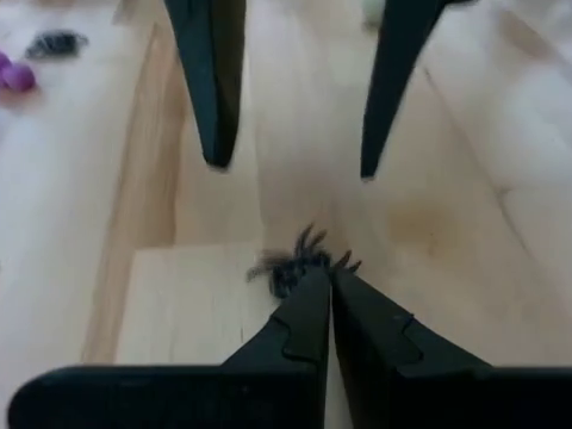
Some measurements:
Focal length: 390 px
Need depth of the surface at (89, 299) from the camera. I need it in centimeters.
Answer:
Approx. 11.9 centimeters.
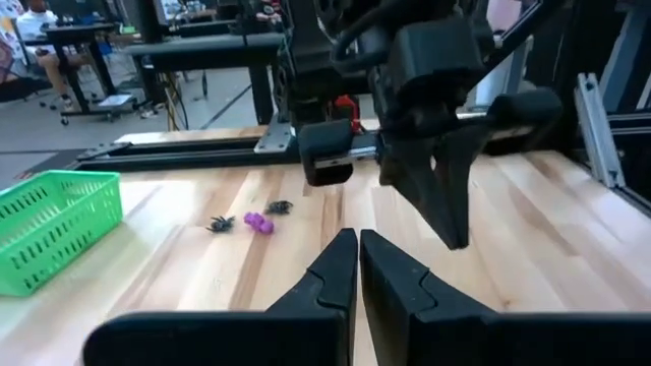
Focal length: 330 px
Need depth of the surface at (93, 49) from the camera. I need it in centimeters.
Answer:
Approx. 360.5 centimeters.
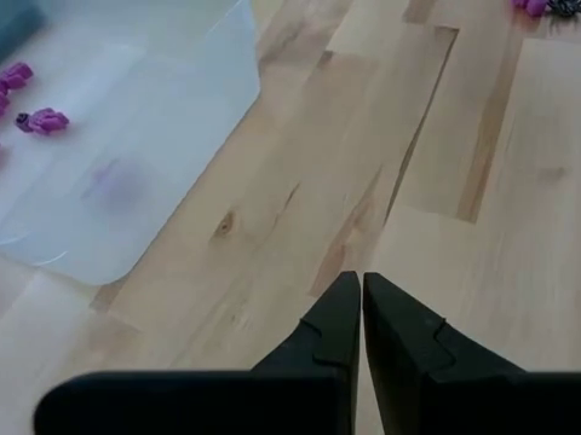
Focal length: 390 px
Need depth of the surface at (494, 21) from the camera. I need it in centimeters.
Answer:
Approx. 26.6 centimeters.
